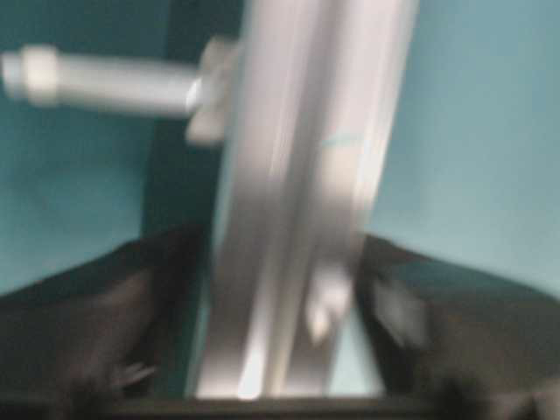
Q: Please identify which of the surface at 81,131 and the surface at 324,316 is nearest the camera.
A: the surface at 324,316
Q: What's the depth of the surface at 241,252 in this frame?
A: 4.7 in
Q: Which of the surface at 458,250 or the surface at 308,353 is the shorter distance from the camera?
A: the surface at 308,353
Q: the depth at the surface at 528,107?
A: 6.3 in
